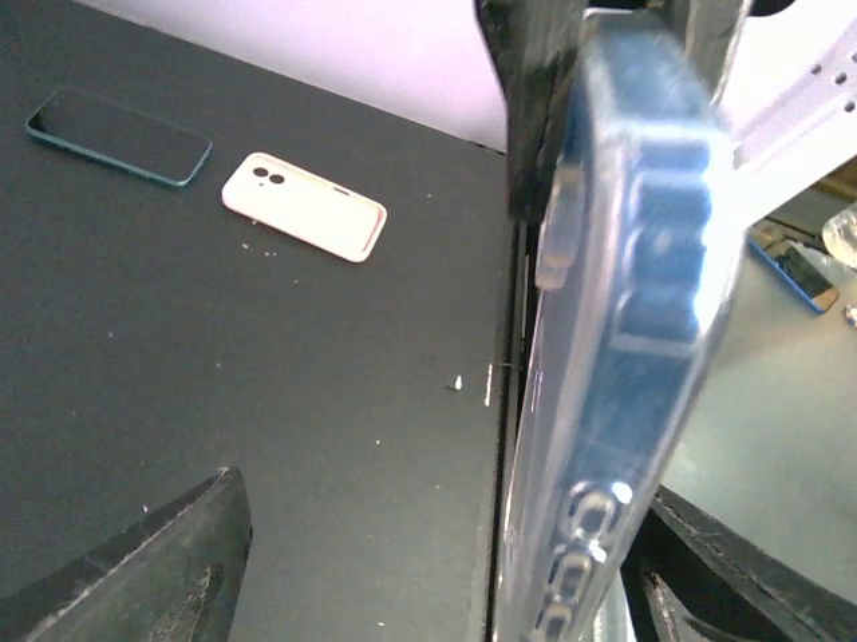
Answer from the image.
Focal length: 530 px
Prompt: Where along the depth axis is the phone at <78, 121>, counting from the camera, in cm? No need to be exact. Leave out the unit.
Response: 49

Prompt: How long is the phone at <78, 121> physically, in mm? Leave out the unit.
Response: 154

